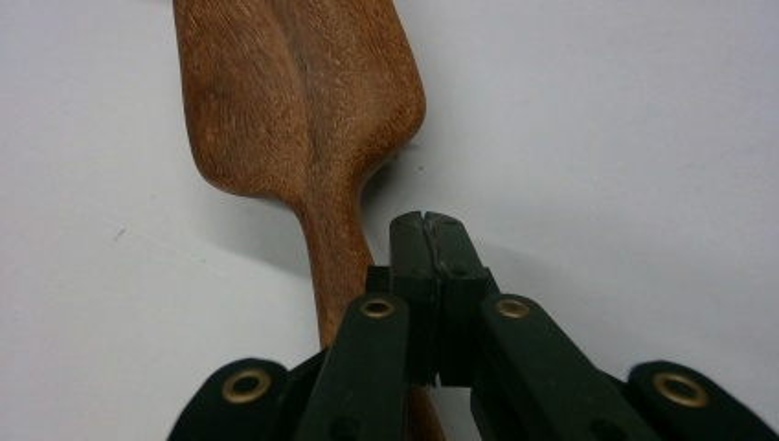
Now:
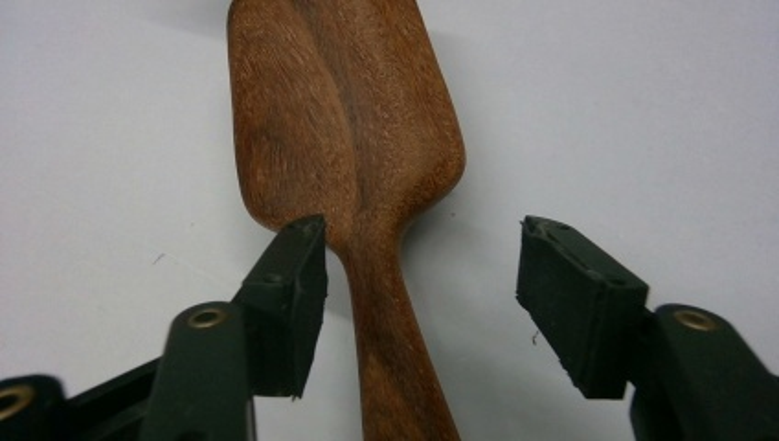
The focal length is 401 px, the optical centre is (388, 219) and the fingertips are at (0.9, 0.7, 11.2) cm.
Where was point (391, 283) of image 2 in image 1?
[348, 235]
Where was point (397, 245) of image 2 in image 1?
[355, 197]
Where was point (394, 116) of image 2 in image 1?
[345, 63]
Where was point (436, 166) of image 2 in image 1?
[393, 112]
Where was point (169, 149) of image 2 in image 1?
[127, 123]
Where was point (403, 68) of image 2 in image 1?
[355, 13]
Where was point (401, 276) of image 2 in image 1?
[360, 229]
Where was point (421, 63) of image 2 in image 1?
[375, 7]
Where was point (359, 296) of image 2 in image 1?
[315, 251]
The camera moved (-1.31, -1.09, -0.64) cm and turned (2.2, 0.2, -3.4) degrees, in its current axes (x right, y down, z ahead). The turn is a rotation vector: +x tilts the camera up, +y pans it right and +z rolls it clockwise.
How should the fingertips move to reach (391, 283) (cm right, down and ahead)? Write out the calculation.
Same point in image 1: (348, 235)
Lens distortion: small
With the camera's turn undone = (348, 235) rotated by (-2.2, -0.2, 3.4) degrees = (345, 248)
Shift in x = 345 - 391 = -46 px
Pixels from centre = 345 - 388 = -43 px
Depth = (focal length * move right - pixels from centre * move ahead) / shift = (401 * (-1.31) - (-43) * (-0.64)) / (-46) = (-525.31 - 27.52) / (-46) = -552.83 / (-46) = 12.0 cm
Right of the camera = (x - centre x) * depth / focal length = (391 - 388) * 12.0 / 401 = 0.1 cm
Down from the camera = (y - centre y) * depth / focal length = (283 - 219) * 12.0 / 401 = 1.9 cm
Offset = (right, down, depth) - fingertips = (0.1, 1.9, 12.0) - (0.9, 0.7, 11.2) = (-0.8, 1.2, 0.8) cm
Would closing now pinch that exact spot? maybe
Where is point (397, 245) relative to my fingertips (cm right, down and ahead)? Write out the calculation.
Same point in image 1: (355, 197)
Lens distortion: small
With the camera's turn undone = (355, 197) rotated by (-2.2, -0.2, 3.4) degrees = (355, 210)
Shift in x = 355 - 397 = -42 px
Pixels from centre = 355 - 388 = -33 px
Depth = (focal length * move right - pixels from centre * move ahead) / shift = (401 * (-1.31) - (-33) * (-0.64)) / (-42) = (-525.31 - 21.12) / (-42) = -546.43 / (-42) = 13.0 cm
Right of the camera = (x - centre x) * depth / focal length = (397 - 388) * 13.0 / 401 = 0.3 cm
Down from the camera = (y - centre y) * depth / focal length = (245 - 219) * 13.0 / 401 = 0.8 cm
Offset = (right, down, depth) - fingertips = (0.3, 0.8, 13.0) - (0.9, 0.7, 11.2) = (-0.6, 0.1, 1.8) cm
Would closing now pinch that exact spot? no
